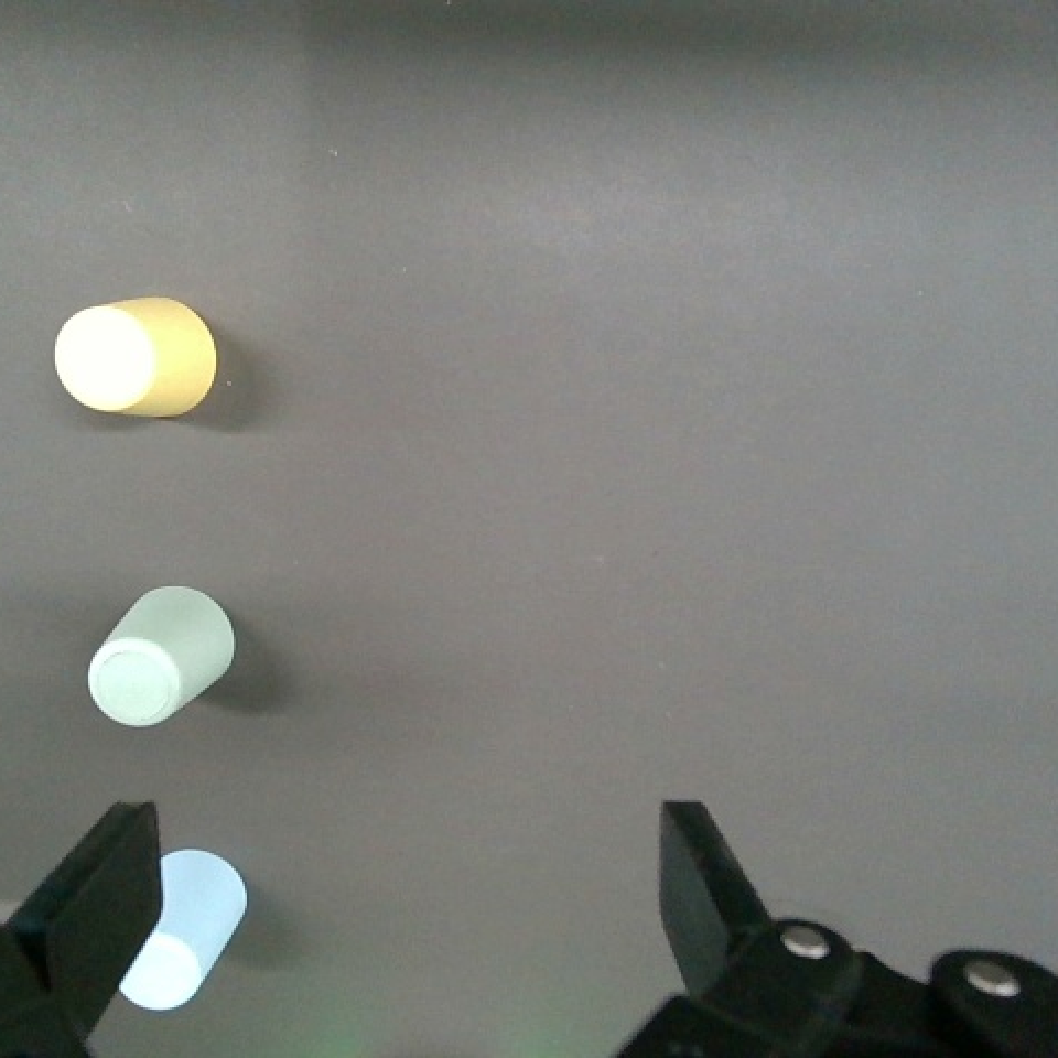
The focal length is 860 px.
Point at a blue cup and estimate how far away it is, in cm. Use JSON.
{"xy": [184, 929], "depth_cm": 55.2}
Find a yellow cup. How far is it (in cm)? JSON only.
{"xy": [135, 358], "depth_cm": 46.3}
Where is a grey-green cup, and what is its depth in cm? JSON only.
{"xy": [162, 655], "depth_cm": 50.4}
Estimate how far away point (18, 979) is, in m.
0.10
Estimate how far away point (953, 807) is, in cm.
61.1
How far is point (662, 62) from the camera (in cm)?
50.7
